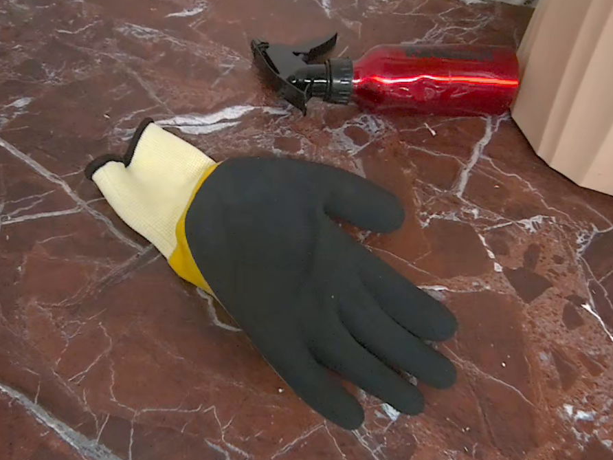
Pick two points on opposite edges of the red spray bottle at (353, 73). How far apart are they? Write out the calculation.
Actual size ≈ 18.1 cm
Opposite edges: (265, 72), (519, 76)
Apparent size = √((519 - 265)² + (76 - 72)²) = 254 px
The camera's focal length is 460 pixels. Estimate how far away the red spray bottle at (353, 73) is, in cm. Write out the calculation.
Distance = focal length · actual size / apparent size = 460 · 18.1 / 254 = 32.8 cm
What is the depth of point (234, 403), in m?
0.26
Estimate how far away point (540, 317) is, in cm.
30.0
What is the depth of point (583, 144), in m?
0.31
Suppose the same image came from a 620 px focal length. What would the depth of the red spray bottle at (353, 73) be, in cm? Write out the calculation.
Distance = focal length · actual size / apparent size = 620 · 18.1 / 254 = 44.2 cm
